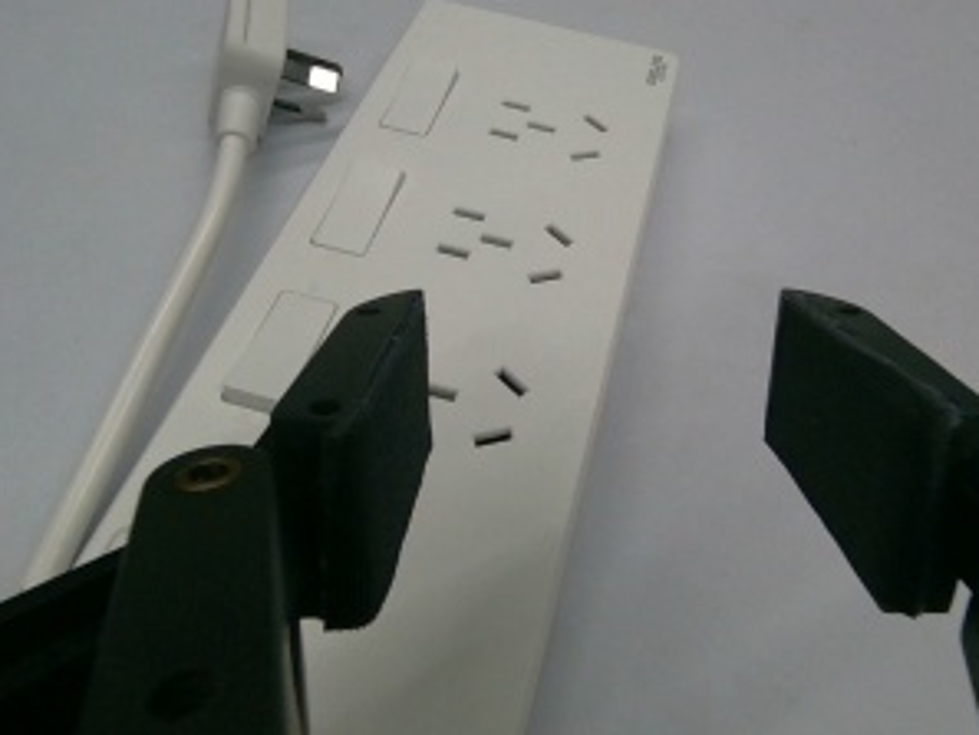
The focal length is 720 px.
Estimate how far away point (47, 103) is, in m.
0.223
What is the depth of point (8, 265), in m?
0.190
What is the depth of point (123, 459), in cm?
16.2
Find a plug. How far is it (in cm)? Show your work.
Location: (258, 64)
Edge pixels: (220, 60), (337, 83)
Size in the image = √((337 - 220)² + (83 - 60)²) = 119 px
Physical size ≈ 3.3 cm
Distance = focal length · physical size / size in the image = 720 · 3.3 / 119 = 20.0 cm
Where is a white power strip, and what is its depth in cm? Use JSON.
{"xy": [479, 196], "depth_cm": 18.4}
